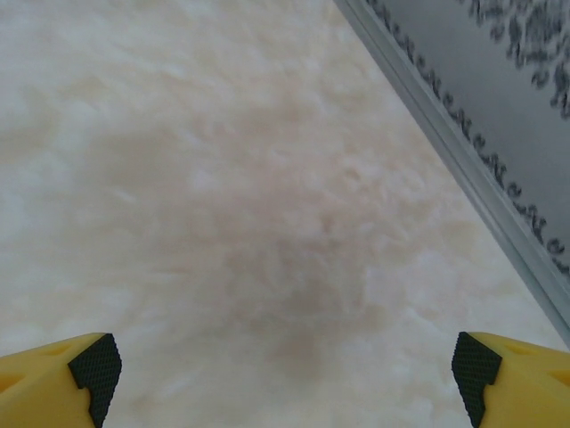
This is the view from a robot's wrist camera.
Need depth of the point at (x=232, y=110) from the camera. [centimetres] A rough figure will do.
It's roughly 28 centimetres from the lens.
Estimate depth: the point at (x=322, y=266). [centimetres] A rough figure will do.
Somewhere near 22 centimetres.
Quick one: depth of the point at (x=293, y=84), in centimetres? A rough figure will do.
Depth: 30 centimetres.
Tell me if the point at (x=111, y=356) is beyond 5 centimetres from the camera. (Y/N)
Y
